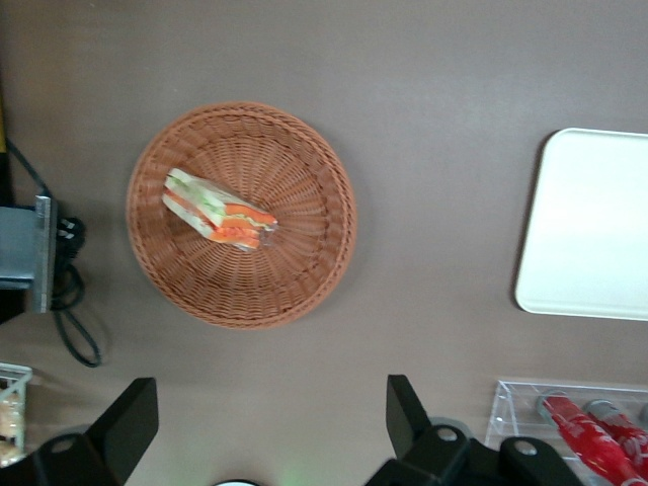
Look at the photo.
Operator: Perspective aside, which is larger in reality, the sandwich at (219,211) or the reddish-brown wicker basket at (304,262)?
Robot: reddish-brown wicker basket
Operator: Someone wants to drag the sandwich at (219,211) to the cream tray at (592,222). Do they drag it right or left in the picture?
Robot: right
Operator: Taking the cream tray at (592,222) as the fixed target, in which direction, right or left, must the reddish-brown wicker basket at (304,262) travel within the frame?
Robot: right
